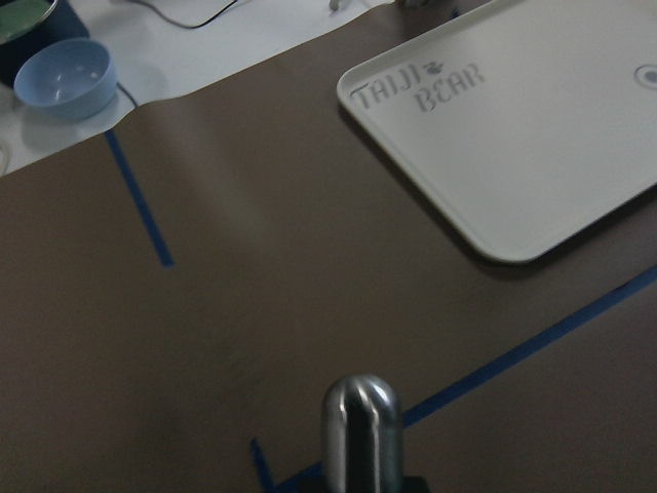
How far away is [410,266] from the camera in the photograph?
1.266 feet

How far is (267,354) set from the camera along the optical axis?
36.2 cm

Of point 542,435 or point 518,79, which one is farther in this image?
point 518,79

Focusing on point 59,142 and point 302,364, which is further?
point 59,142

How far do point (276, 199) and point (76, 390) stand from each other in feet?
0.728

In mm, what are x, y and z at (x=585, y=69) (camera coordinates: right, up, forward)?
(255, 179, 473)

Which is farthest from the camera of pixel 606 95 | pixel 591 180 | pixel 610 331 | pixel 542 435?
pixel 606 95

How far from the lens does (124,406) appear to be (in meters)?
0.354

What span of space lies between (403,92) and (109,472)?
415 mm

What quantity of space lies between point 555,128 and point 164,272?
0.374m

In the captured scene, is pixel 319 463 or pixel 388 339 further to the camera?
pixel 388 339

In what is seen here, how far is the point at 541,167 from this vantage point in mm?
419

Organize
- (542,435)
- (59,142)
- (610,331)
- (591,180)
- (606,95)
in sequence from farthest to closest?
(59,142) > (606,95) > (591,180) > (610,331) > (542,435)

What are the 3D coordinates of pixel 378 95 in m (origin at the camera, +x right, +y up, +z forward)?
(0.050, 0.155, 0.481)

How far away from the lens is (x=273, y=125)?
0.477 meters

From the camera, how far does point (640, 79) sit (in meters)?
0.458

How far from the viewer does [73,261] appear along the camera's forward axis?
422 millimetres

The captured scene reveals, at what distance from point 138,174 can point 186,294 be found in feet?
0.482

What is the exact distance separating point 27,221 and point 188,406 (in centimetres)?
25.1

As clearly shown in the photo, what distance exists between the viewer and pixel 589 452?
1.014 feet

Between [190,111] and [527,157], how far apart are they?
33.6 cm

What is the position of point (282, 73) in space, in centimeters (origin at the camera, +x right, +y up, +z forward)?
(-5.0, 18.9, 51.3)

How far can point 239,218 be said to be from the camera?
1.399ft
